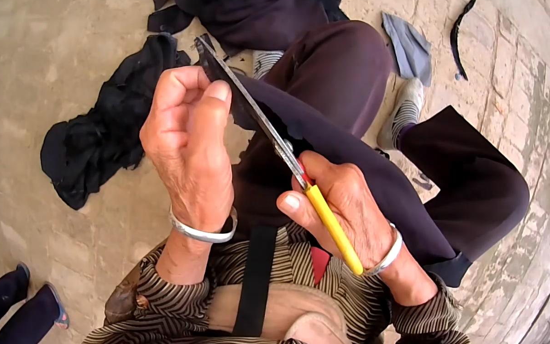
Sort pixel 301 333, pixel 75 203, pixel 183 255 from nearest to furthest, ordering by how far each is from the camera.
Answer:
pixel 183 255
pixel 301 333
pixel 75 203

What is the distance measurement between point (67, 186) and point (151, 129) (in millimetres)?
793

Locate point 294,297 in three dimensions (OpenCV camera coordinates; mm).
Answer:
(23, 143, 298)

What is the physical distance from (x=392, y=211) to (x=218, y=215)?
0.201 m

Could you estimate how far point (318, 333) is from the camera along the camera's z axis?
278mm

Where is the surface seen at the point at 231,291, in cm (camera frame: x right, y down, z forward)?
(-5.3, 14.5, 31.6)

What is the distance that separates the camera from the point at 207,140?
0.165 metres

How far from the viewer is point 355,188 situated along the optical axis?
0.713ft

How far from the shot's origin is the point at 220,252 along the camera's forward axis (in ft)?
1.131

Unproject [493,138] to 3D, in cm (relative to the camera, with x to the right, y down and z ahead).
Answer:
(76.3, -13.5, 75.8)

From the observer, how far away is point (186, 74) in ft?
0.568

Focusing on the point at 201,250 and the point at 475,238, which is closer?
the point at 201,250

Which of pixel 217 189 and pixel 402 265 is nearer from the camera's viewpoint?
pixel 217 189

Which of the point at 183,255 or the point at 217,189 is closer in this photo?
the point at 217,189

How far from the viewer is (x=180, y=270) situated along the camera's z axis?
0.736 ft

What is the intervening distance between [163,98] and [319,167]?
134 millimetres

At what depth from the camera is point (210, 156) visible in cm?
16.7

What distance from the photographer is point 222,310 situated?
304 mm

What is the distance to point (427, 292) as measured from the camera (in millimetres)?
246

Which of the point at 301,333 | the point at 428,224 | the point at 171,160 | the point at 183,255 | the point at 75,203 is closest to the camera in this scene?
the point at 171,160

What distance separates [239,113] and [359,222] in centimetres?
12.6

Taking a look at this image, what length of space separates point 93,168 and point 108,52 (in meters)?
0.361

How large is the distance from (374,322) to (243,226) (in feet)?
0.721
